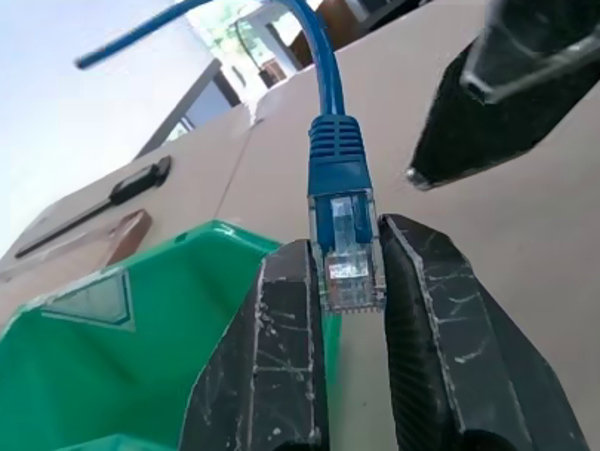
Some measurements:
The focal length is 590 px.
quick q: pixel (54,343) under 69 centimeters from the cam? yes
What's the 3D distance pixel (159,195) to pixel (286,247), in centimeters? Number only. 52.9
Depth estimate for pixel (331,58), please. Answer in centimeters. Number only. 12.8
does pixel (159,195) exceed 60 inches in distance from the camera no
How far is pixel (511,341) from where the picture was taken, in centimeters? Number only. 6.6
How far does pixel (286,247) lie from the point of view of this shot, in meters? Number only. 0.092
